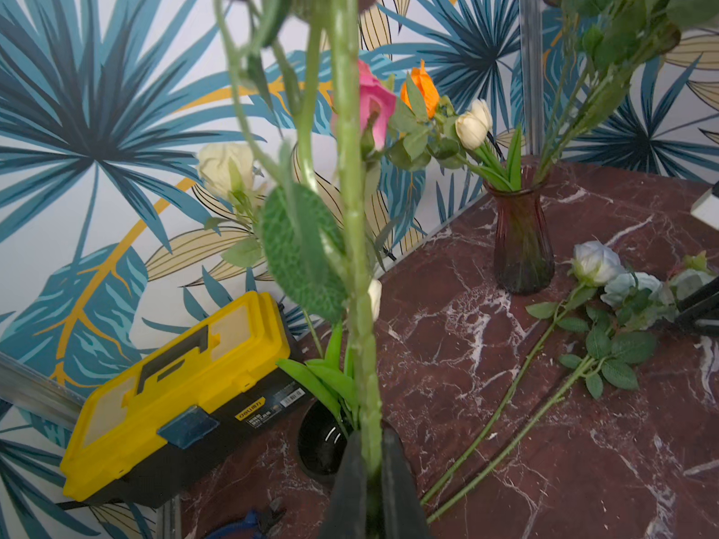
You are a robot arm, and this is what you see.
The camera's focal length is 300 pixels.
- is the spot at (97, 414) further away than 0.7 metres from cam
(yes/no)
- no
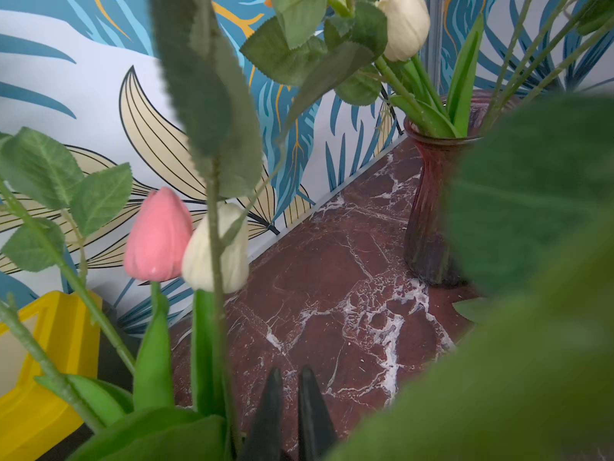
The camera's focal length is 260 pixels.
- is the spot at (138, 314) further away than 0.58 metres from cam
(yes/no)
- no
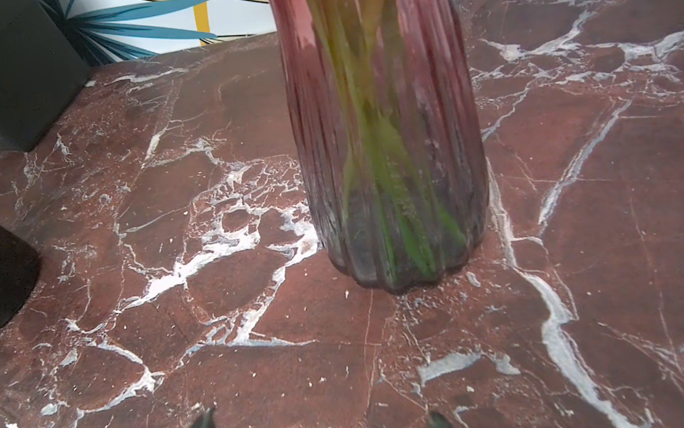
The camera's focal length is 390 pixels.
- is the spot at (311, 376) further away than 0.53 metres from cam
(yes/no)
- no
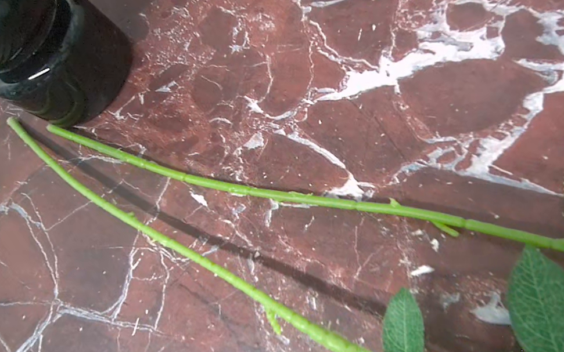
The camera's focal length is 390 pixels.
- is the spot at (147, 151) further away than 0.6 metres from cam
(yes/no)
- no
